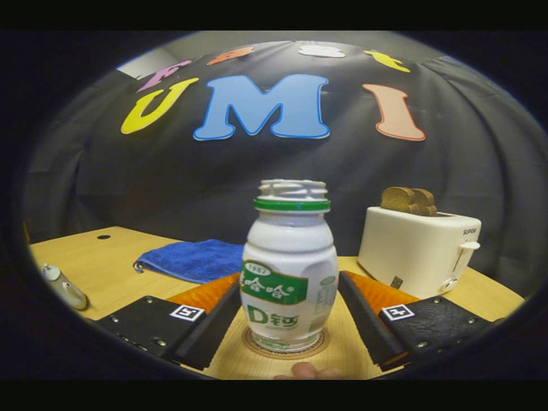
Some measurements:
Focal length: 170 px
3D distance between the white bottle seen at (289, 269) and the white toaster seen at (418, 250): 0.214 m.
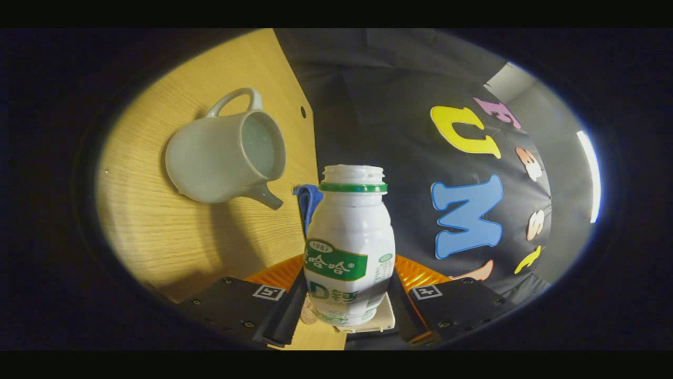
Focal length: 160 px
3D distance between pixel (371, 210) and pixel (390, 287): 0.074 m.
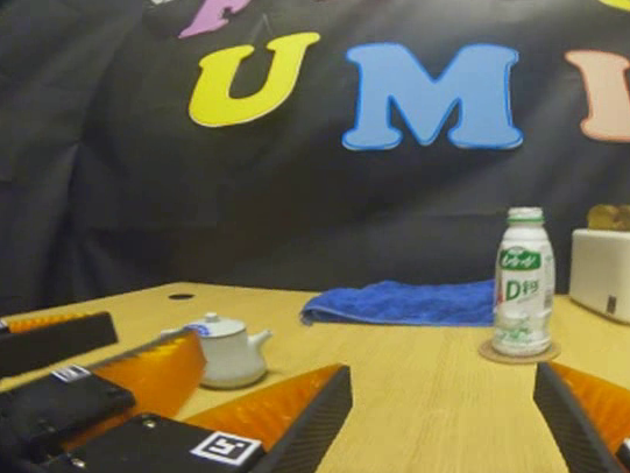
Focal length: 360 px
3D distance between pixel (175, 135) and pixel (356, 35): 0.516 m.
